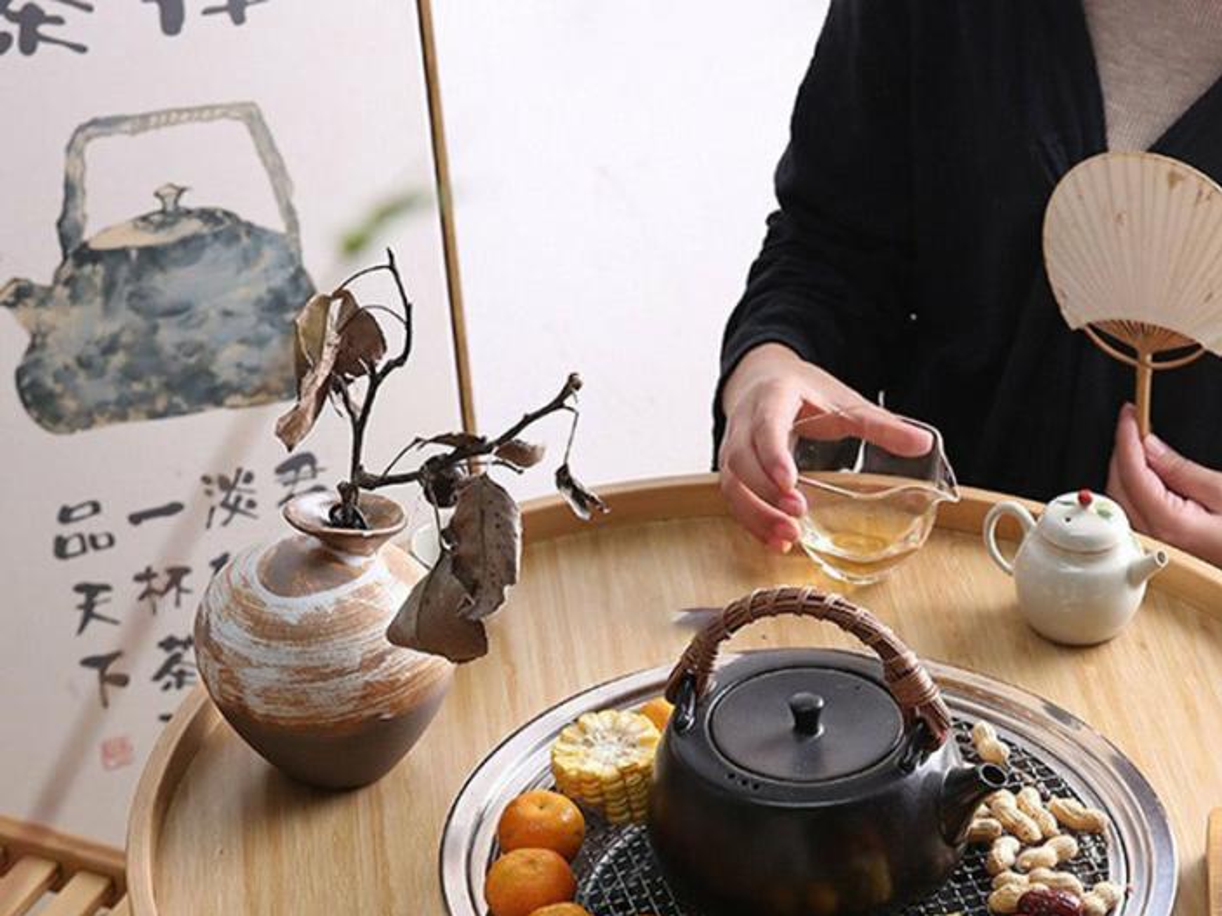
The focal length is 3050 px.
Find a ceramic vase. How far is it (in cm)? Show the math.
Location: (320, 647)
Edges: (303, 497), (338, 786)
Span in pixels = sqrt((338 - 303)**2 + (786 - 497)**2) = 291 px
True span ~ 15.7 cm
Distance from the camera = focal length * true span / span in pixels = 3050 * 15.7 / 291 = 164.6 cm
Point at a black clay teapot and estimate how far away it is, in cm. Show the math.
Location: (809, 776)
Edges: (729, 605), (868, 915)
Span in pixels = sqrt((868 - 729)**2 + (915 - 605)**2) = 340 px
True span ~ 17.7 cm
Distance from the camera = focal length * true span / span in pixels = 3050 * 17.7 / 340 = 158.8 cm
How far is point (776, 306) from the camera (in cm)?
202.7
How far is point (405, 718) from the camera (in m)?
1.683
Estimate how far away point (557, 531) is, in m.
1.952
